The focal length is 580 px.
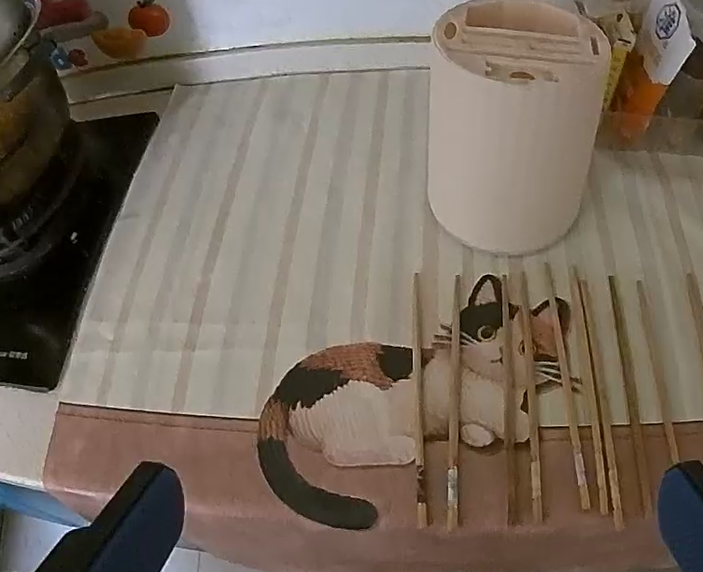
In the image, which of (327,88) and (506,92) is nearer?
(506,92)

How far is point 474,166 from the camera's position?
441mm

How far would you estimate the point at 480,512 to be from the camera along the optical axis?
0.401 metres

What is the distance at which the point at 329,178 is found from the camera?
597 millimetres

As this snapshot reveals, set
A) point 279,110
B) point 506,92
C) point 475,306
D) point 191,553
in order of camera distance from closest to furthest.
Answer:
point 506,92 < point 475,306 < point 279,110 < point 191,553

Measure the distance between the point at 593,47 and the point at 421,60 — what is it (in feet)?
1.041

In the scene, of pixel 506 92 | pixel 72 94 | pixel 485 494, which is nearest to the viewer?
pixel 506 92

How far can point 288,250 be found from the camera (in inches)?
21.81

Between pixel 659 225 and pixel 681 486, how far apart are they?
0.500 m

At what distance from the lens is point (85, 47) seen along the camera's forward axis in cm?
69.1

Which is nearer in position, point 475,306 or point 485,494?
point 485,494

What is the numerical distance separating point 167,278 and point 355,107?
0.964 feet

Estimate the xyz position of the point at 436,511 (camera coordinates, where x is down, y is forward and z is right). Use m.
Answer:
(0.171, 0.406, 0.061)

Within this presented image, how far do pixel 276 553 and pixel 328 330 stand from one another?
0.213 meters

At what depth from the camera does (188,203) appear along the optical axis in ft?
1.988

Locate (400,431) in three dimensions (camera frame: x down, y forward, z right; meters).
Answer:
(0.116, 0.446, 0.038)

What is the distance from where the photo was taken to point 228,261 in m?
0.557

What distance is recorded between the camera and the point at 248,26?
0.667 m

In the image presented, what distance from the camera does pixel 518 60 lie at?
383 mm

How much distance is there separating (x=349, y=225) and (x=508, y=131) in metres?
0.208

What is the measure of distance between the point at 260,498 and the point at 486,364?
0.709 feet

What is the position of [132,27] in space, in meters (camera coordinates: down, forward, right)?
(-0.339, 0.667, -0.300)

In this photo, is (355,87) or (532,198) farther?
(355,87)
